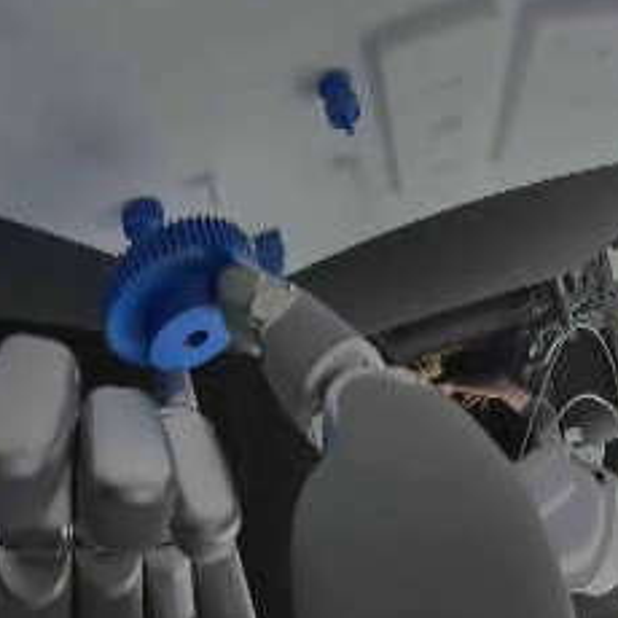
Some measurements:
For this image, determine the depth of pixel (353,253). (Unit: centimetres) Reply in plain English. Somewhere near 34.7 cm.
For this image, determine the depth of pixel (165,71). (Unit: centimetres) Reply in plain English. Somewhere near 11.7 cm.
For this image, determine the depth of pixel (251,159). (Unit: centimetres) Reply in plain English. Somewhere near 17.7 cm.
For this image, determine the depth of pixel (331,243). (Unit: centimetres) Reply in plain English. Somewhere near 29.3 cm.
For this image, determine the depth of pixel (337,288). (Unit: centimetres) Reply in plain English. Somewhere near 42.3 cm.
For this image, determine the depth of pixel (143,224). (Unit: centimetres) Reply in plain English. Somewhere near 16.7 cm.
